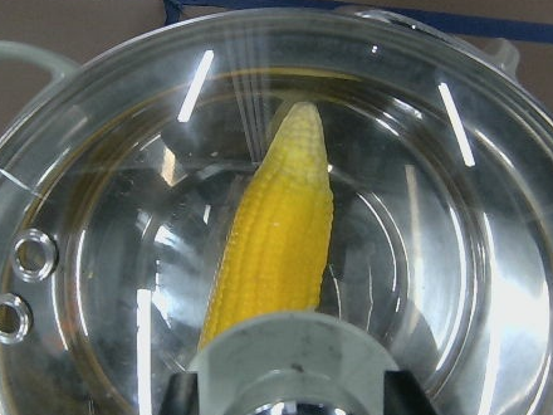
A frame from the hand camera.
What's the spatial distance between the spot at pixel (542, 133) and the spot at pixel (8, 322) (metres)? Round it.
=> Somewhere around 0.20 metres.
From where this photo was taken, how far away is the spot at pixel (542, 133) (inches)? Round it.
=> Estimated at 8 inches.
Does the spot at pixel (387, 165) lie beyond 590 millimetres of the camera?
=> no
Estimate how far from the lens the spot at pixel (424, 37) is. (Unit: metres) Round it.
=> Looks like 0.18 metres.
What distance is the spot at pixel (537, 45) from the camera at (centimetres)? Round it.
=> Roughly 32 centimetres from the viewpoint.
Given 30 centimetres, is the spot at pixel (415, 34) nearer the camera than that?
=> yes
